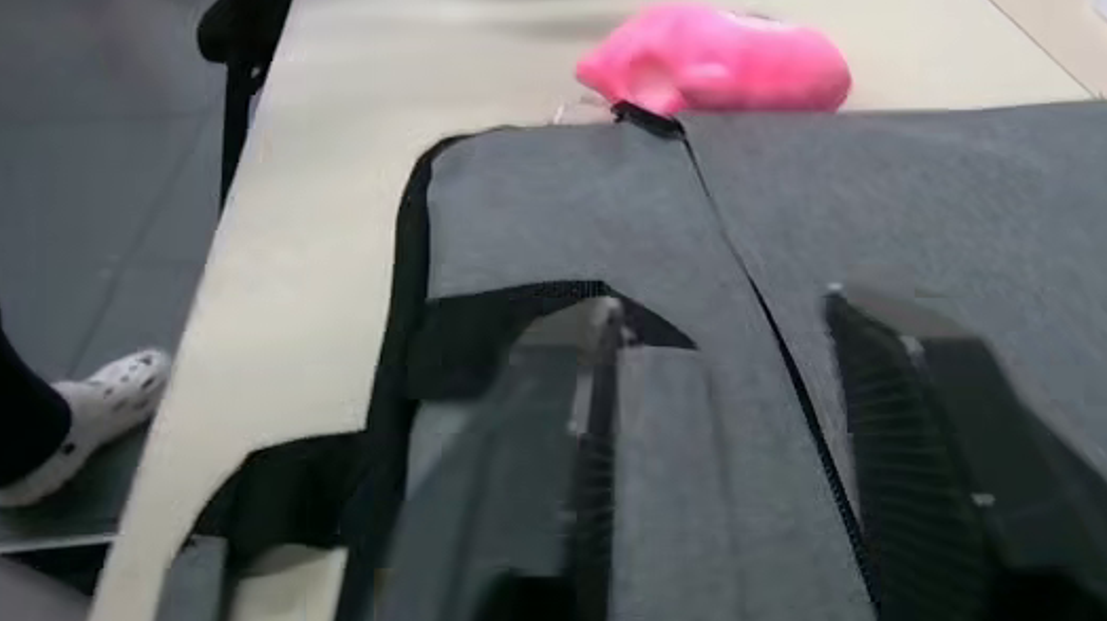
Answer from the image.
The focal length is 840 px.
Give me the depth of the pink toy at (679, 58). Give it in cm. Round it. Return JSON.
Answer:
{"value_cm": 31}
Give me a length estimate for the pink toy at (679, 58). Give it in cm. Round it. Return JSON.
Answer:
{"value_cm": 10}
